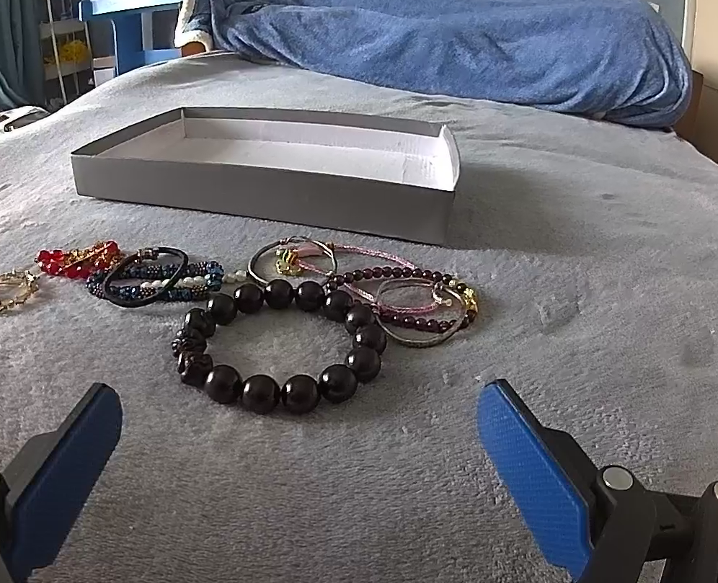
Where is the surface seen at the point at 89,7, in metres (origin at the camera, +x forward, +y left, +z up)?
(1.318, 1.093, 1.196)

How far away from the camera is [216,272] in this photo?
218mm

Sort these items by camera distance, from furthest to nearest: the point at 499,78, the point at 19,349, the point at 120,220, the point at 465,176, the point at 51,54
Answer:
1. the point at 51,54
2. the point at 499,78
3. the point at 465,176
4. the point at 120,220
5. the point at 19,349

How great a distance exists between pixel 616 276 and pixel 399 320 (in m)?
0.170

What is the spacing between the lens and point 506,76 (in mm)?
930

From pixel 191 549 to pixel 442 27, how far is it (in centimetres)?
116.0

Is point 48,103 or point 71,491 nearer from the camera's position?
point 71,491

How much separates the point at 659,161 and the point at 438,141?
0.499 metres

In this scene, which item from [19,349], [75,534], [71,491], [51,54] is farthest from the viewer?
[51,54]

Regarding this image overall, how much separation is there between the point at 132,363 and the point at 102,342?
23mm

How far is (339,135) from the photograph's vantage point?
0.433 metres

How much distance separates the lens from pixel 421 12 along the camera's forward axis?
3.479ft

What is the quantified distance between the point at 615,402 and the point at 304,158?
0.334 m

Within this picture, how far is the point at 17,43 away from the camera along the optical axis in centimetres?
137.8

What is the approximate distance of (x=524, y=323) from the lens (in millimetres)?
217

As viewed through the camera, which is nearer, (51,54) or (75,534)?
(75,534)

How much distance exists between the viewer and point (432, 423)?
160mm

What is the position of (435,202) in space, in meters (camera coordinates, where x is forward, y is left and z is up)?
(0.262, -0.047, 0.053)

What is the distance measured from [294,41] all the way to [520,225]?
0.968m

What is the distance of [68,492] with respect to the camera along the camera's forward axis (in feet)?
0.228

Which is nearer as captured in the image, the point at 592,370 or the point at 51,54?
the point at 592,370

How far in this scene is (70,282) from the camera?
21.0cm

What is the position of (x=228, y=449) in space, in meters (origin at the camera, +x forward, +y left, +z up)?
(0.140, 0.043, -0.055)
